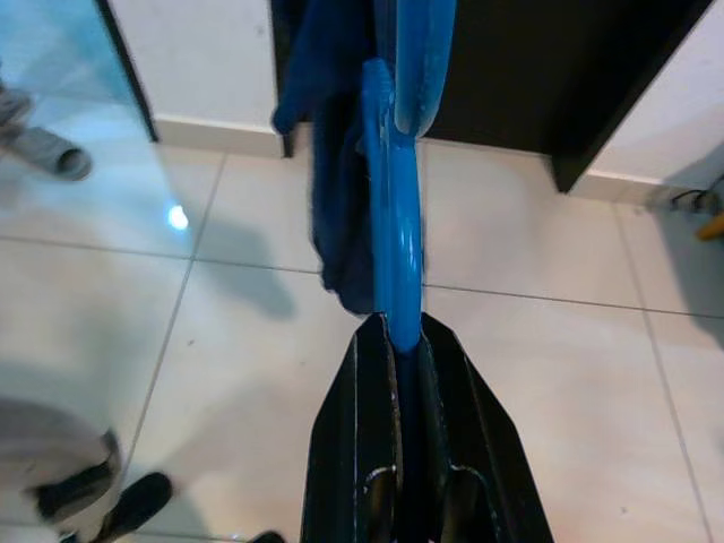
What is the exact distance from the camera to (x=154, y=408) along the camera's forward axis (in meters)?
0.88

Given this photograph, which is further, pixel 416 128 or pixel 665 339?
pixel 665 339

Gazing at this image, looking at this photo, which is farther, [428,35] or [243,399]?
[243,399]

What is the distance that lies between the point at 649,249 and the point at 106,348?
1247 millimetres

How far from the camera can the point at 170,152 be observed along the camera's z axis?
114.3cm

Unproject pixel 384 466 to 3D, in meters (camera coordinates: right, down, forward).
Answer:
(0.003, 0.028, 0.063)

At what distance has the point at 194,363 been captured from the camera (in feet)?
3.05

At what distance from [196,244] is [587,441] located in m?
0.92

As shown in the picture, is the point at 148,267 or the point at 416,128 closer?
the point at 416,128

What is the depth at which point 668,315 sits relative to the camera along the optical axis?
1017 mm

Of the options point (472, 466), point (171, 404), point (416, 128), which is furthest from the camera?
point (171, 404)

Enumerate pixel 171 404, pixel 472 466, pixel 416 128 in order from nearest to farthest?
pixel 472 466
pixel 416 128
pixel 171 404

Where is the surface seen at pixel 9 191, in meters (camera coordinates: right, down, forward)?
(-0.829, -0.174, 1.074)

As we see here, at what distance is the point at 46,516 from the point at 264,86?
0.84 metres

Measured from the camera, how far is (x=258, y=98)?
102.2 cm

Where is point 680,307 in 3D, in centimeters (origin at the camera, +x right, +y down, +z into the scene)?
(72.7, 9.5, 102.7)

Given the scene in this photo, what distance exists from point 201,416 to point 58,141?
2.426ft

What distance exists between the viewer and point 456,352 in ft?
0.27

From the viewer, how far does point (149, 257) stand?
40.11 inches

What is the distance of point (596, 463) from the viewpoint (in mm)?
878

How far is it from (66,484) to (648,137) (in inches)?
48.05

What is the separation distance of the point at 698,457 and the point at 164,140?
1.37 metres

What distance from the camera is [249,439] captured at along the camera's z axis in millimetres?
871
